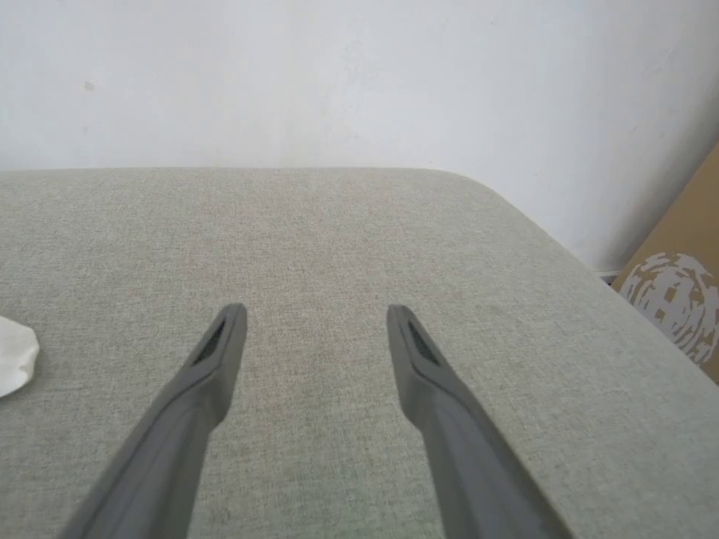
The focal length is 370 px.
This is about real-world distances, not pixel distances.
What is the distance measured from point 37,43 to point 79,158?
0.414 ft

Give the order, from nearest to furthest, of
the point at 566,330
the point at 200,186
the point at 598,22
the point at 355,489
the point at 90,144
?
the point at 355,489 → the point at 566,330 → the point at 200,186 → the point at 90,144 → the point at 598,22

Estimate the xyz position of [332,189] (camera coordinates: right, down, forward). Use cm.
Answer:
(-2.5, -7.2, 33.5)

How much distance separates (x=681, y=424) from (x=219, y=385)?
0.226m

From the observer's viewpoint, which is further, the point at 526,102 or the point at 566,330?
the point at 526,102

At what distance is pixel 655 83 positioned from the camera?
0.546 meters

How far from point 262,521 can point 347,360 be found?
7.5 cm

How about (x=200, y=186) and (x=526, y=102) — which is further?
(x=526, y=102)

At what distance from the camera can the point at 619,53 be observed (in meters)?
0.502

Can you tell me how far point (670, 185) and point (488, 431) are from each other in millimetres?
817

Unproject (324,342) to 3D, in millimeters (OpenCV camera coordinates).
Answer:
(-18, 36, 184)

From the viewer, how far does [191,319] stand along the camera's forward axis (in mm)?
176

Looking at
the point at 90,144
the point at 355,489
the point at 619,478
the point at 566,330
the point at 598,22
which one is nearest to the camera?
the point at 355,489

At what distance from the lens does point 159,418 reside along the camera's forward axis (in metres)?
0.067

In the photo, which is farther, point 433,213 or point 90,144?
point 90,144

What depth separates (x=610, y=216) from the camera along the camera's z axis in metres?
0.702

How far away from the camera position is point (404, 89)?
1.527 feet

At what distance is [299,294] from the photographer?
0.207 metres

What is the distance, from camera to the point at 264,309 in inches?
7.57

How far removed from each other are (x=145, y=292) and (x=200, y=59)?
321 millimetres

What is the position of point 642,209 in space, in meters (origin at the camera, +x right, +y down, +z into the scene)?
(0.503, -0.108, 0.709)

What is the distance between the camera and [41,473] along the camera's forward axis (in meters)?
0.113

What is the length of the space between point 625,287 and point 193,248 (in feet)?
2.643
